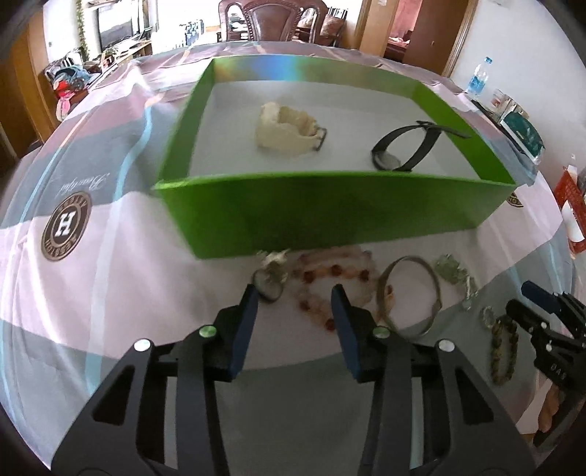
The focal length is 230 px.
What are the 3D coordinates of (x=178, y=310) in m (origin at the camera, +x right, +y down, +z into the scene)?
(-0.072, 0.049, 0.121)

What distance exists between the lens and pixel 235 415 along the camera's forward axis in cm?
9.3

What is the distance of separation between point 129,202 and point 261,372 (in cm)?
17.0

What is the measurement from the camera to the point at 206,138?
20.0 cm

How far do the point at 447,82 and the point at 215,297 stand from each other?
973mm

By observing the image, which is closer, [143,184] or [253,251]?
[253,251]

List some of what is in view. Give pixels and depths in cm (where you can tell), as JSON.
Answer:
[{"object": "black watch", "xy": [403, 150], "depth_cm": 23.5}, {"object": "green stone bracelet", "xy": [454, 273]}, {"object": "small pale-strapped watch", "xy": [271, 280], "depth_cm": 13.2}, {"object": "cream watch", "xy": [289, 130], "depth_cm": 17.4}, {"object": "green box", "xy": [329, 216], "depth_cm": 12.1}, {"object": "silver bangle", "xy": [410, 297]}]

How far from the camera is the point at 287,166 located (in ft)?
0.633

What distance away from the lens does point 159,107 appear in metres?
0.235

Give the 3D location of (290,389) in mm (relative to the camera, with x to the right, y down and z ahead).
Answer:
(-2, 90, 106)

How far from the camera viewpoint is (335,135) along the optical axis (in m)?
0.229

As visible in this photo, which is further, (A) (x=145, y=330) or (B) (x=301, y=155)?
(B) (x=301, y=155)

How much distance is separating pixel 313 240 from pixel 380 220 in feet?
0.147

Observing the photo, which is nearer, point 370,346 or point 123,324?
point 370,346

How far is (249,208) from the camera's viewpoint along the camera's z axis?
0.342ft

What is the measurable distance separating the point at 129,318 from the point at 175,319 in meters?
0.037

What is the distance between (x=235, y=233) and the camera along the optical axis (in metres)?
0.121

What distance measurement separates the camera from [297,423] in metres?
0.094
